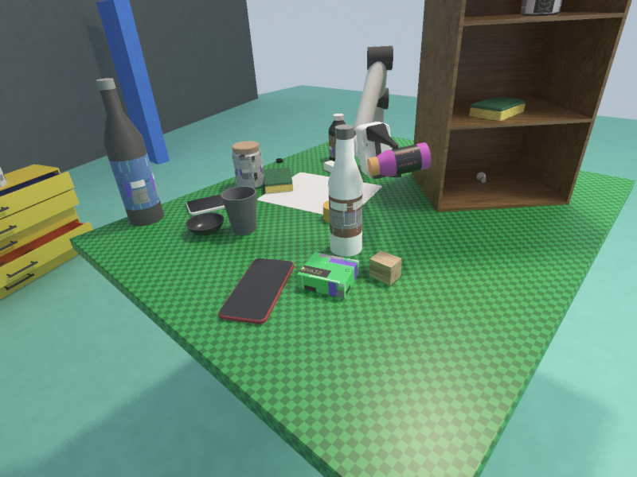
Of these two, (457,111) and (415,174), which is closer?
(457,111)

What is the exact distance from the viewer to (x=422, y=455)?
39.5 centimetres

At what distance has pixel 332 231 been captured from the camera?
70.8 cm

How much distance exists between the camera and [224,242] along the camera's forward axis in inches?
30.83

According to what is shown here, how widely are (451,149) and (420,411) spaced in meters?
0.766

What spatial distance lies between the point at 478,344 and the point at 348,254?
0.909 feet

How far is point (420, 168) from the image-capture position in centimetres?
63.6

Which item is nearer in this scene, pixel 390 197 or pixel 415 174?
pixel 390 197

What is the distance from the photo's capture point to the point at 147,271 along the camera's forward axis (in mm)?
707

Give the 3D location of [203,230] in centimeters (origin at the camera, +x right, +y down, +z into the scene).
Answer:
(-23.2, -1.5, 78.3)

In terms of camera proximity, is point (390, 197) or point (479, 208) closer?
point (479, 208)

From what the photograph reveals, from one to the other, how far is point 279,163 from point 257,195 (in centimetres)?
24.0

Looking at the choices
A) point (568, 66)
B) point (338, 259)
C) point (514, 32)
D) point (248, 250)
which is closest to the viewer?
point (338, 259)

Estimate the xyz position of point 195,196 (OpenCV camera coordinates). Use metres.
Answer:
(-0.314, -0.107, 0.992)

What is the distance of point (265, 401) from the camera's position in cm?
45.8

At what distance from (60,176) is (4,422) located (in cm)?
115.0

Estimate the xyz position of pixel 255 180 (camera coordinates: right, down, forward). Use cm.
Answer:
(-16.3, -15.1, 100.0)

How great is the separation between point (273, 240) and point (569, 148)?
2.171ft

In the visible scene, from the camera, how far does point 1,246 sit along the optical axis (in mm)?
1795

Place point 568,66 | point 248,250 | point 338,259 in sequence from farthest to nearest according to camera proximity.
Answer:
1. point 568,66
2. point 248,250
3. point 338,259

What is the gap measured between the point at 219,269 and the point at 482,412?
1.545 feet

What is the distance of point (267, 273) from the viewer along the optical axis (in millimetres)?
668

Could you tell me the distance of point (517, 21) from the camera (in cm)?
67.1
